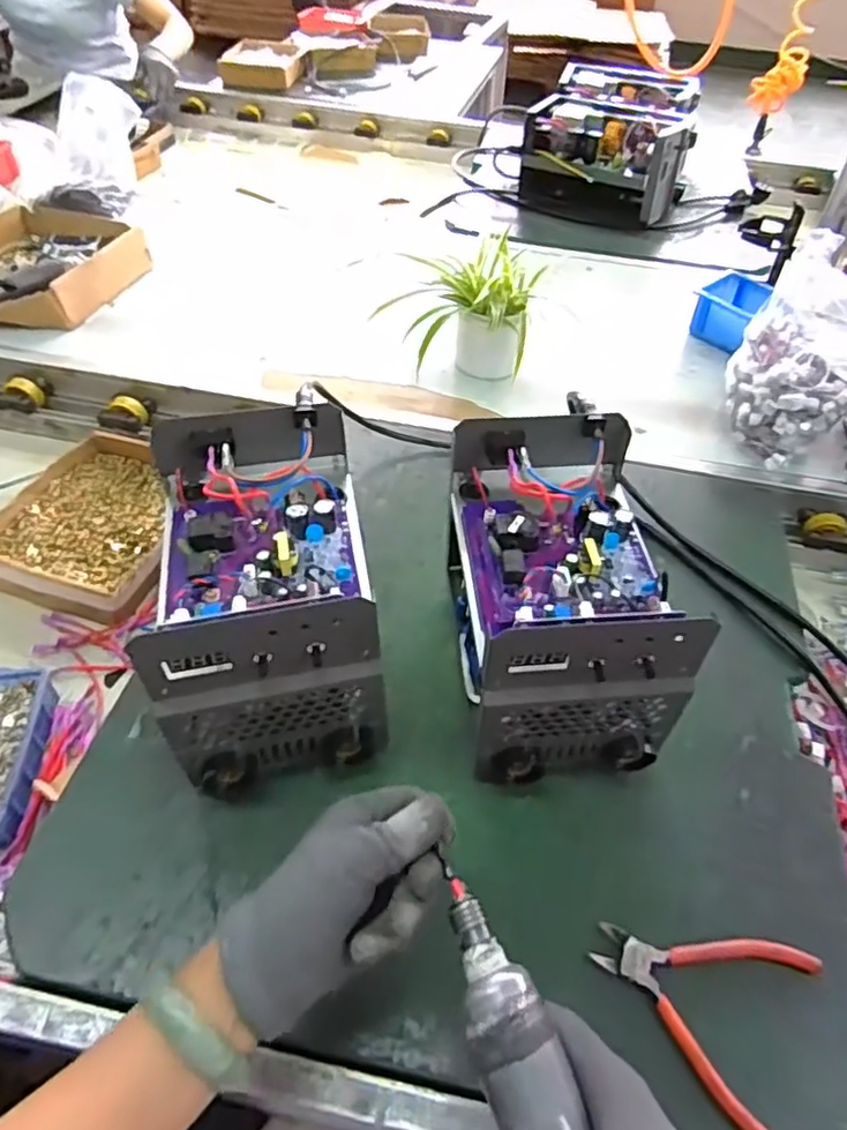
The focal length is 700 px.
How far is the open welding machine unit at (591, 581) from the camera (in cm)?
57.0
